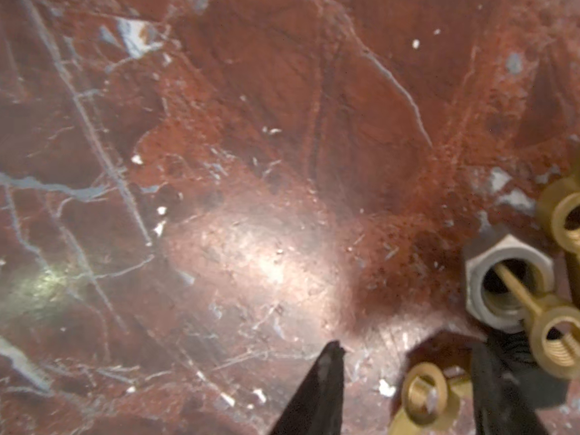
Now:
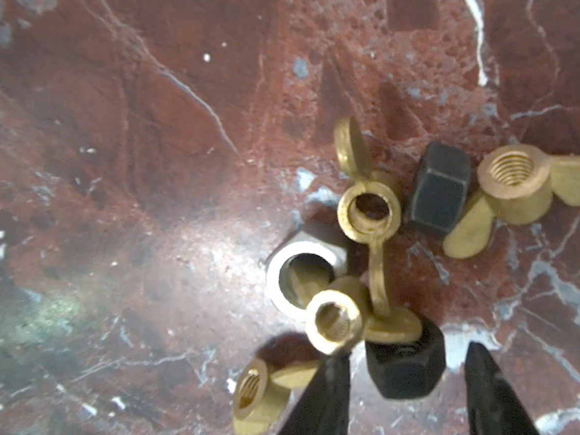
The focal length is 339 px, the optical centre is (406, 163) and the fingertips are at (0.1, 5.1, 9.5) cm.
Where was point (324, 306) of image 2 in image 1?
[557, 323]
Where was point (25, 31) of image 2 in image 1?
out of view
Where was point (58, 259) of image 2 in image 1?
[220, 241]
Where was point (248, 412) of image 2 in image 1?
[431, 419]
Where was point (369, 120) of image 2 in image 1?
[577, 124]
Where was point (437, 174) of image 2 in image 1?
out of view
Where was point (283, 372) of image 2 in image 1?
[456, 380]
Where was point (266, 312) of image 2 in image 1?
[433, 314]
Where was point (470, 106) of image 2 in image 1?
out of view
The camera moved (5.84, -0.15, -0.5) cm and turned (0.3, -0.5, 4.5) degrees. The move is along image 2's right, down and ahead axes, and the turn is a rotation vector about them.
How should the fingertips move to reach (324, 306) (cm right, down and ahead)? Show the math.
In image 1: (557, 323)
Lens distortion: small
With the camera's turn undone = (557, 323) rotated by (-0.3, 0.5, -4.5) degrees = (573, 313)
Parallax in x = 573 − 324 = 249 px
Pixels from centre = 573 − 406 = 167 px
Depth = (focal length × move right − pixels from centre × move ahead) / parallax = (339 × 5.84 − 167 × (-0.5)) / 249 = (1979.76 − (-83.5)) / 249 = 2063.26 / 249 = 8.3 cm
Right of the camera ≈ -2.0 cm
Down from the camera ≈ 3.3 cm
Offset = (right, down, depth) − fingertips = (-2.0, 3.3, 8.3) − (0.1, 5.1, 9.5) = (-2.1, -1.8, -1.2) cm
Is that point where the fingertips would close? no
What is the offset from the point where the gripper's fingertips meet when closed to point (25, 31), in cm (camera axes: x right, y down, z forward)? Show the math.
In image 1: out of view, so can't triangulate
Estimated depth ≈ 9.7 cm
Right of the camera ≈ -11.0 cm
Down from the camera ≈ -3.5 cm
Offset = (right, down, depth) − fingertips = (-11.0, -3.5, 9.7) − (0.1, 5.1, 9.5) = (-11.1, -8.6, 0.2) cm
Is that point where the fingertips would close? no
